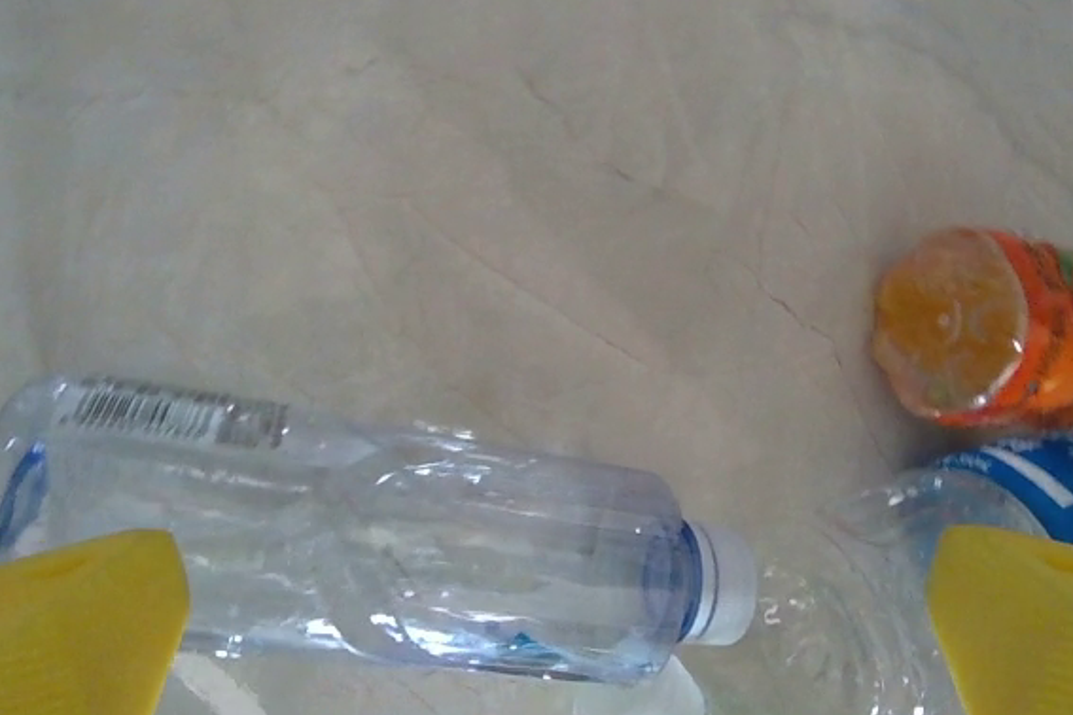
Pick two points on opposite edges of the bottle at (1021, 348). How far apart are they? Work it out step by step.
Real size ≈ 5.5 cm
Edge pixels: (1014, 423), (1033, 241)
Apparent size = sqrt((1033 - 1014)^2 + (423 - 241)^2) = 183 px
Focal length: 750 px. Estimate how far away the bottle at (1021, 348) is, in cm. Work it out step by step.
Distance = focal length * real size / apparent size = 750 * 5.5 / 183 = 22.5 cm
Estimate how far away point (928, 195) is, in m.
0.28
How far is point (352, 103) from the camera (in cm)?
21.4
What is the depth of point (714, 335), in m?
0.24
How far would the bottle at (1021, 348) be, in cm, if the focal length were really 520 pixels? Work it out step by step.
Distance = focal length * real size / apparent size = 520 * 5.5 / 183 = 15.6 cm
